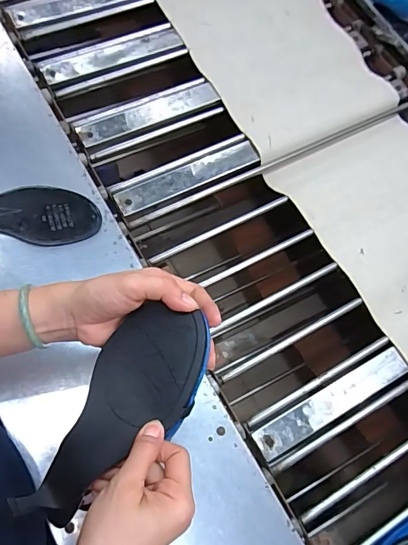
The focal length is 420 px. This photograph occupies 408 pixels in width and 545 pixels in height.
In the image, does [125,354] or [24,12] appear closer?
[125,354]

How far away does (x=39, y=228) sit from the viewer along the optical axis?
552 mm

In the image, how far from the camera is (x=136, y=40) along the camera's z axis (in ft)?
2.537

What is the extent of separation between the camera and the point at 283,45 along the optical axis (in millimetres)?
857

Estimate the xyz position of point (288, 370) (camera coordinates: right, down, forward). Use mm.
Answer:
(167, 204, 863)

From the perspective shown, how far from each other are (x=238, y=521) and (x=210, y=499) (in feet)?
0.130

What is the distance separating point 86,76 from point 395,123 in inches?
22.20

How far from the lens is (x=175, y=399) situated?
0.326 m

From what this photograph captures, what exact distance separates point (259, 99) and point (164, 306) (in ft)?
1.817

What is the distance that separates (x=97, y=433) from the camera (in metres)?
0.317

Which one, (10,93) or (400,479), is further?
(400,479)

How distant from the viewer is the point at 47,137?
24.22 inches

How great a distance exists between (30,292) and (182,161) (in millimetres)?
398

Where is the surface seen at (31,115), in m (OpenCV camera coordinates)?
(-0.259, -0.230, 0.626)

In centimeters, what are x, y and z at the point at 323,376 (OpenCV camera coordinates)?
(16.5, 14.9, 59.9)

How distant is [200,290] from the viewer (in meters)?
0.375

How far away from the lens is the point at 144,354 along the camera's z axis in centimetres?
34.3

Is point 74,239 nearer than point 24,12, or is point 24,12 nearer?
point 74,239

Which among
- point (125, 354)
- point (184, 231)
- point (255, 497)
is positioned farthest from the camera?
point (184, 231)

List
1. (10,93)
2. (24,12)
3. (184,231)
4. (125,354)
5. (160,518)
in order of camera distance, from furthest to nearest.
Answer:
(184,231) → (24,12) → (10,93) → (125,354) → (160,518)

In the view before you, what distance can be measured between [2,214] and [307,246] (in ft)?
2.044

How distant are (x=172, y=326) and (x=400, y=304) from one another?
1.498ft

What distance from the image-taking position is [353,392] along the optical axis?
0.593 metres
